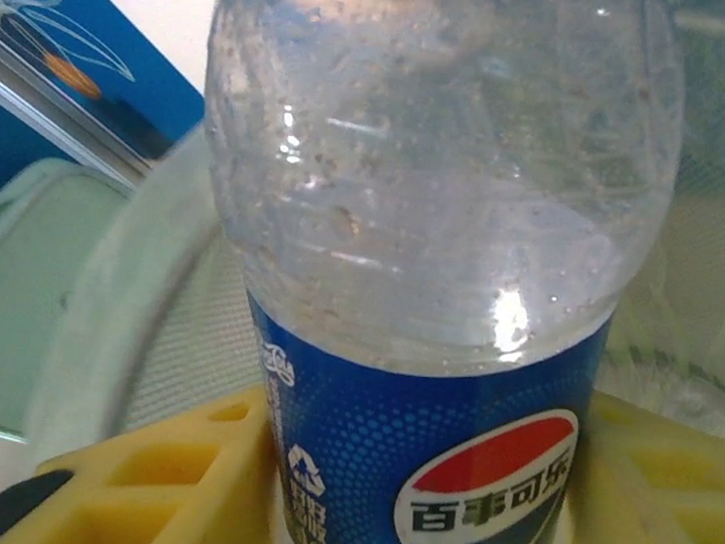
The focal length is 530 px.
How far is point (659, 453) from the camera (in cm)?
7.1
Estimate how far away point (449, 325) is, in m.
0.061
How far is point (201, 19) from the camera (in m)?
0.360
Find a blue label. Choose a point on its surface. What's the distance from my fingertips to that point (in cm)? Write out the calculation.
Where the fingertips would meet: pixel (422, 415), depth ≈ 9.4 cm
Blue label: pixel (398, 461), depth ≈ 6.1 cm
Ahead = object depth - fingertip depth = 6.1 - 9.4 = -3.3 cm
Right of the fingertips ≈ -0.3 cm
Down from the fingertips ≈ -0.6 cm
Total distance = √(ahead² + right² + down²) = √((-3.3)² + (-0.3)² + (-0.6)²) = 3.4 cm
